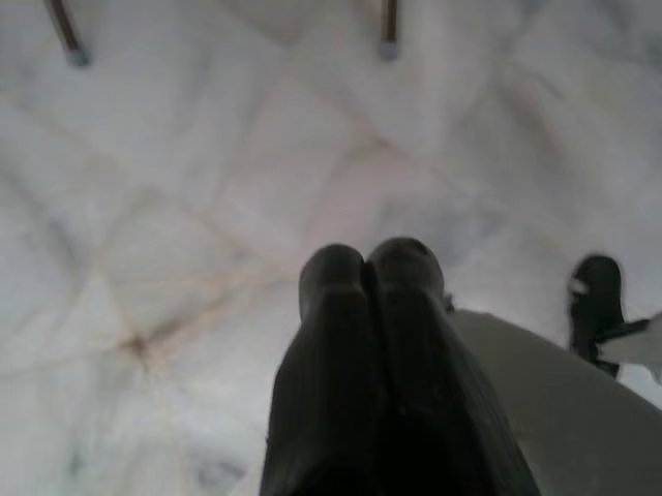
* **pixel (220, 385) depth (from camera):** 631 mm
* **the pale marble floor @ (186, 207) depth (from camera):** 632 mm
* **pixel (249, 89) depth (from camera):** 632 mm
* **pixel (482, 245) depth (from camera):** 616 mm
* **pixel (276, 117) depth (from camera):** 630 mm
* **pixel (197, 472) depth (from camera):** 638 mm
